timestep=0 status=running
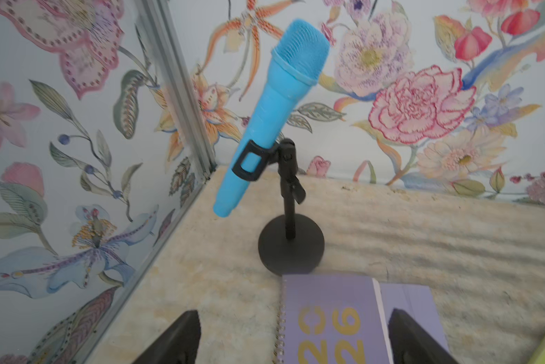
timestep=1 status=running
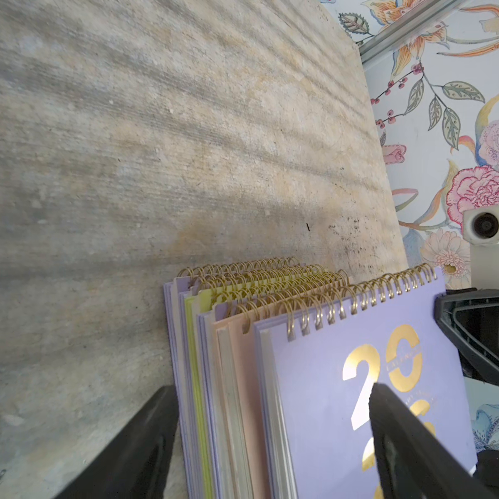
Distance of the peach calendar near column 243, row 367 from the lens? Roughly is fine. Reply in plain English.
From the look of it, the peach calendar near column 243, row 367 is 14 cm from the camera.
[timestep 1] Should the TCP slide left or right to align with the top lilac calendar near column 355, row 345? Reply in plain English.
For alignment with the top lilac calendar near column 355, row 345, the direction of travel is right.
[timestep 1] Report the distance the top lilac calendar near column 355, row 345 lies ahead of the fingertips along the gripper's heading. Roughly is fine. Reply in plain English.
Depth-wise, along the approach, the top lilac calendar near column 355, row 345 lies in front of the fingers by 5 cm.
